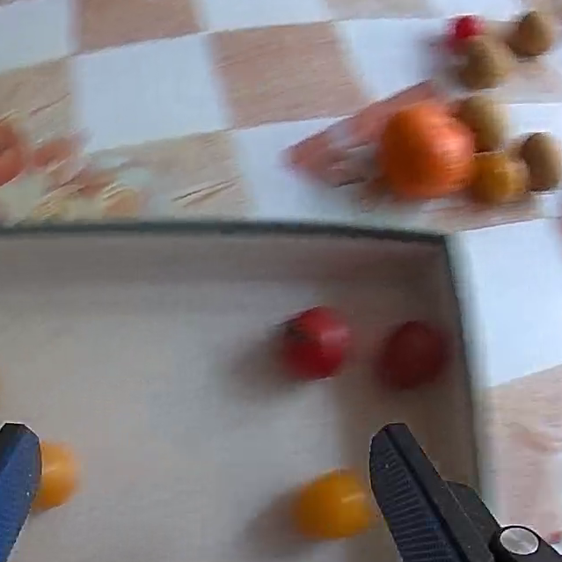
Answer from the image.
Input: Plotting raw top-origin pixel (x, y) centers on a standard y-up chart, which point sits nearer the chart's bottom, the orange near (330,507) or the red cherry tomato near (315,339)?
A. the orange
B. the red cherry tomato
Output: B
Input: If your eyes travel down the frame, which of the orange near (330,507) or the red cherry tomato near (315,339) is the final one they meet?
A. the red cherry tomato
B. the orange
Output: B
